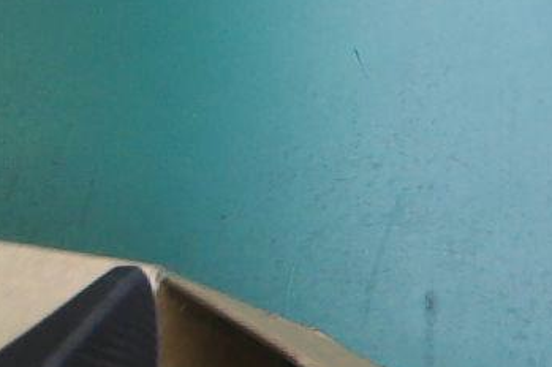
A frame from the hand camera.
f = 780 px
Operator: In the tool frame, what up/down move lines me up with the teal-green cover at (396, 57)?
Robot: You'd move 2.0 in down.
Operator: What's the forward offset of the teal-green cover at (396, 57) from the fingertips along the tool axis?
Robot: Around 12.7 in to go.
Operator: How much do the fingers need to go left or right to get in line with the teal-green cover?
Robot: Roughly 0.5 in to the right.
